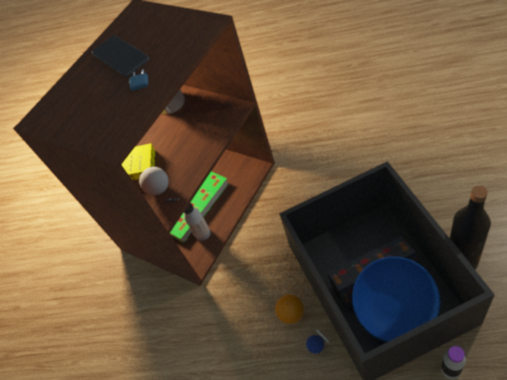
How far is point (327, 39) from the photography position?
5.978ft

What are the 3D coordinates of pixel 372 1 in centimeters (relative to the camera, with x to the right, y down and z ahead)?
(44.1, -69.6, 188.9)

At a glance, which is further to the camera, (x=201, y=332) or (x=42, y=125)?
(x=201, y=332)

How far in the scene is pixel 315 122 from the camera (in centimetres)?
161.3

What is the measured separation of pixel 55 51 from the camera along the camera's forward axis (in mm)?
2142

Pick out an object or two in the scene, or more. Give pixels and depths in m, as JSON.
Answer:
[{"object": "bottle", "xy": [196, 222], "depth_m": 1.364}]

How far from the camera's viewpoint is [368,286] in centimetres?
119.2

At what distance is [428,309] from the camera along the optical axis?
3.766 ft

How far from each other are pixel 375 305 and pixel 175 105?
28.32 inches

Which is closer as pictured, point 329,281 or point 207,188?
point 329,281

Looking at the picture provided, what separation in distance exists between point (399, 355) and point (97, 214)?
0.79 metres

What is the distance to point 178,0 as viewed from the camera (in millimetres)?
2165

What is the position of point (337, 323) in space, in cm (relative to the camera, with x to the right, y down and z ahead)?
(18.3, 29.0, 110.8)

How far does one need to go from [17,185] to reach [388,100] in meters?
1.26

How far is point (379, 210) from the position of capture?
4.526ft

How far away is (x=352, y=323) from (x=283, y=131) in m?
0.66

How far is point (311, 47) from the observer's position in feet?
5.97
